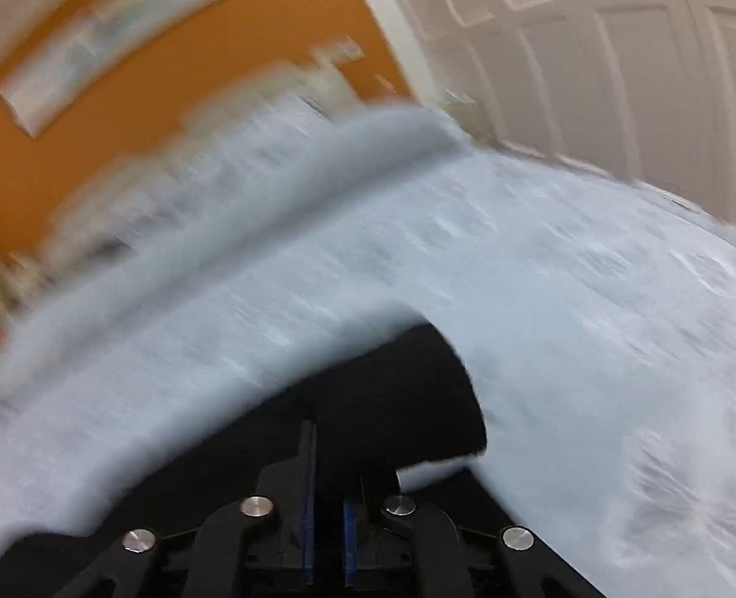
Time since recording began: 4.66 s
### Is the bedspread seen at (602, 325) at less than 0.2 m from the camera? Reply YES or NO.
NO

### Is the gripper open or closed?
The gripper looks nearly closed, with only a narrow gap between its fingers.

### Could you check which is nearer to the camera, pixel (642, 250) or pixel (97, 355)?
Pixel (642, 250)

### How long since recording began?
It has been 4.66 s since recording began.

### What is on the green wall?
The wall is orange, not green, and a pale, blurry rectangular item is on it.

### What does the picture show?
A blurry, tilted view of a black gripper over a bed with a pale patterned cover and a black item on it, with an orange wall and pale panelled doors behind.

### Straight-line distance, pixel (300, 24) to the bedspread seen at (602, 325)?
2.091 m

